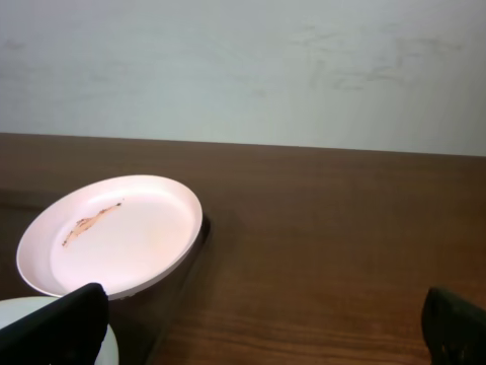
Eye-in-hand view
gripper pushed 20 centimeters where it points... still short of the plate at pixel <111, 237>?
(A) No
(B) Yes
B

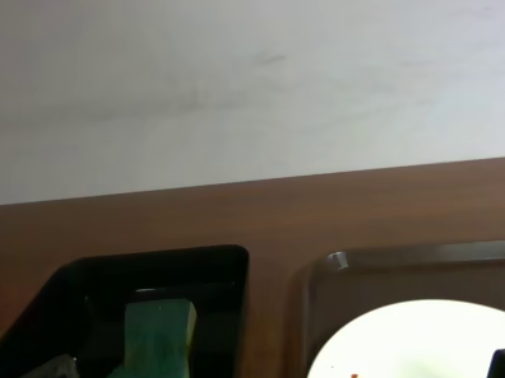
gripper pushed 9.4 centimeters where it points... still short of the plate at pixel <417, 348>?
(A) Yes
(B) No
A

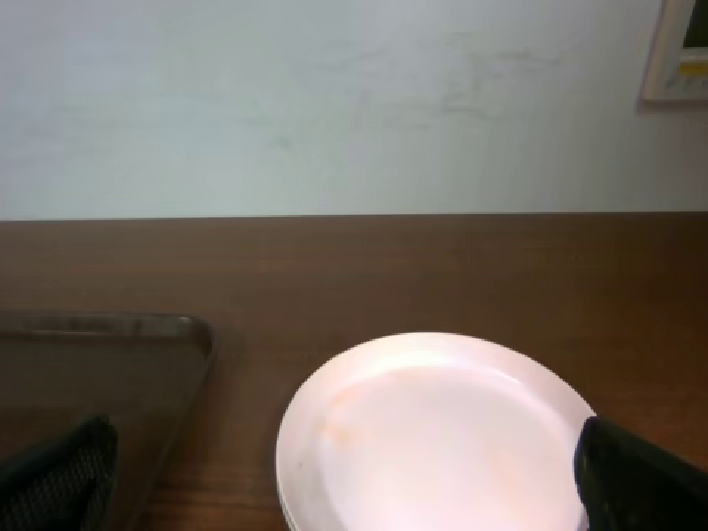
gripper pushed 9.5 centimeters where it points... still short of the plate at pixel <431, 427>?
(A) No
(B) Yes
B

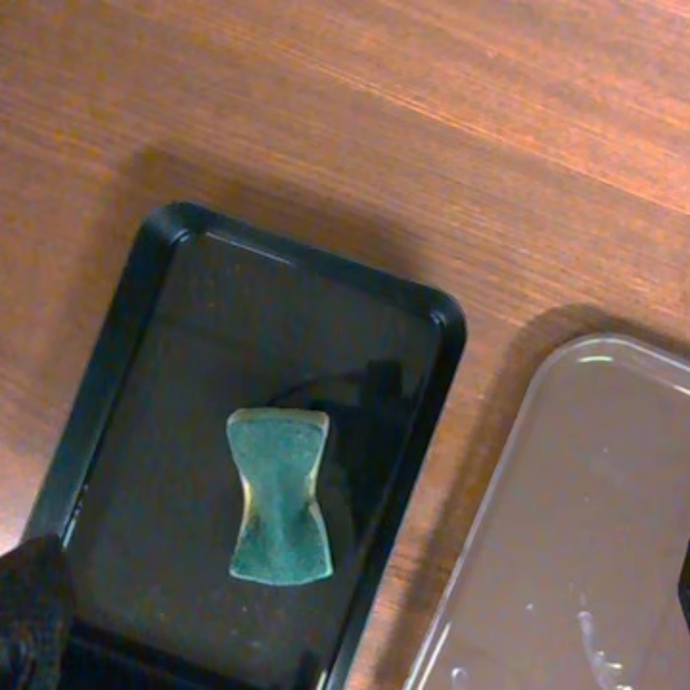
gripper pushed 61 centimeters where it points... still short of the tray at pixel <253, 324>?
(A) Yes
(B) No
B

